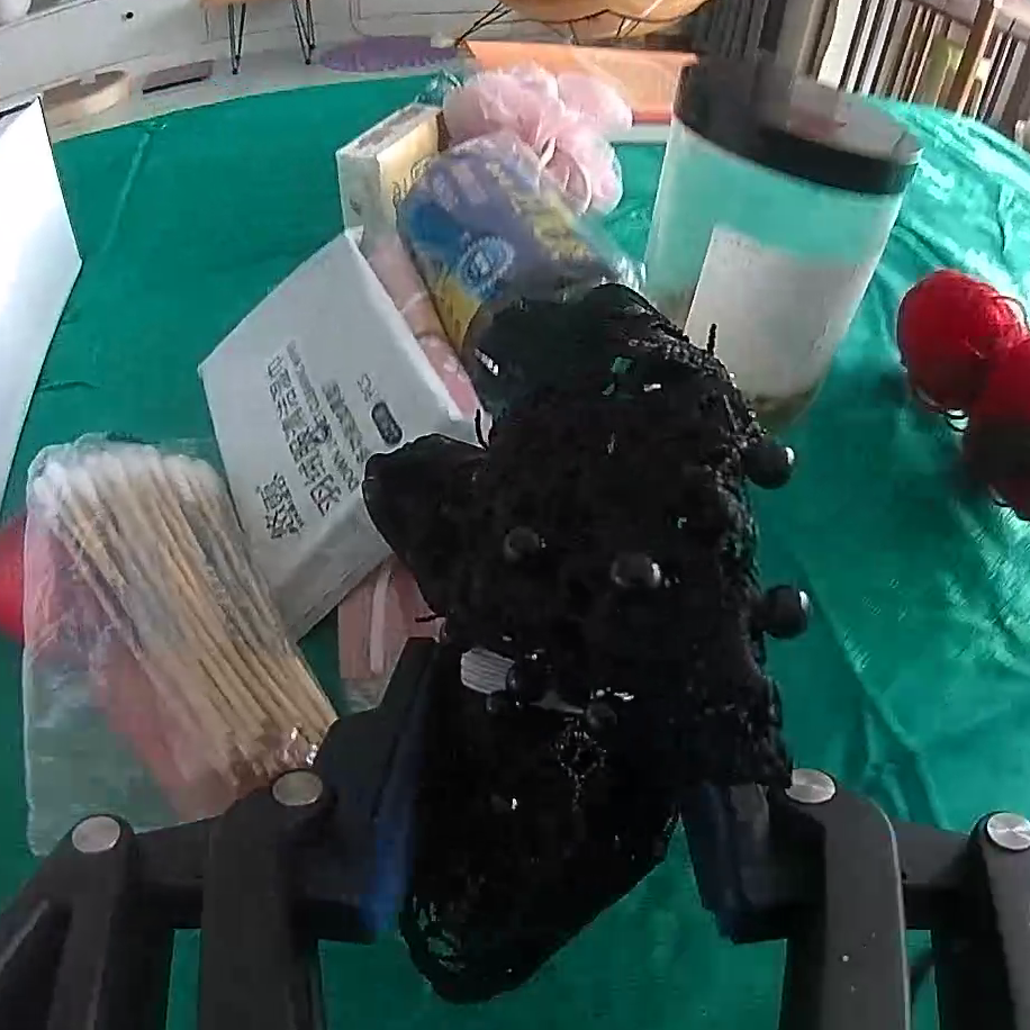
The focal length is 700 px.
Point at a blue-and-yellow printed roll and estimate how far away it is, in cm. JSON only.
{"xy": [495, 247], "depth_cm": 22.3}
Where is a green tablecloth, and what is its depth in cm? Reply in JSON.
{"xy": [990, 663], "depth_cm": 19.5}
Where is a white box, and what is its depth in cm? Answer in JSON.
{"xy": [326, 427], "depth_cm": 18.9}
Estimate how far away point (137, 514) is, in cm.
15.8
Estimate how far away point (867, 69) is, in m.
1.958
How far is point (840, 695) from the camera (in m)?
0.186
